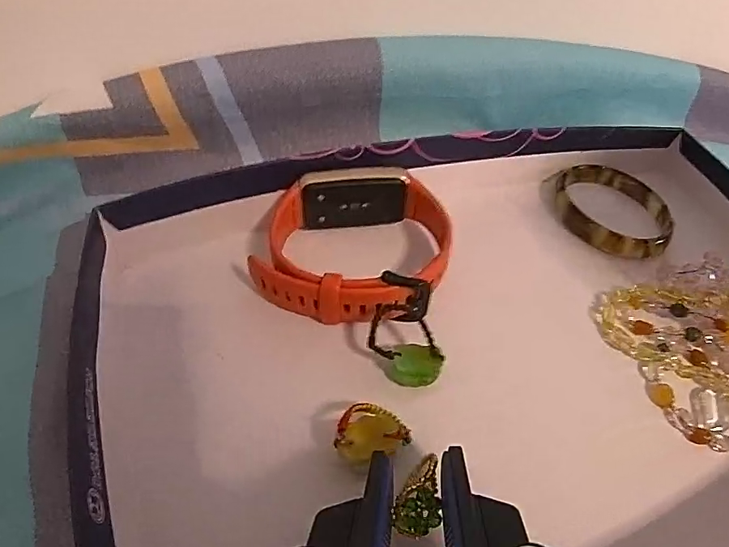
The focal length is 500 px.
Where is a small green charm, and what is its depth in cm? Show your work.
Position in the image: (415, 366)
Edge pixels: (391, 359), (440, 372)
Size in pixels = sqrt((440 - 391)^2 + (372 - 359)^2) = 51 px
Physical size ≈ 1.5 cm
Distance from the camera = focal length * physical size / size in pixels = 500 * 1.5 / 51 = 14.7 cm
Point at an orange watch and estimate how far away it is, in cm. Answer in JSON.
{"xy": [378, 194], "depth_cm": 18.2}
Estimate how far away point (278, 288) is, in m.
0.156
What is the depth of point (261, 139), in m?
0.237
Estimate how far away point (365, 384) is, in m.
0.151
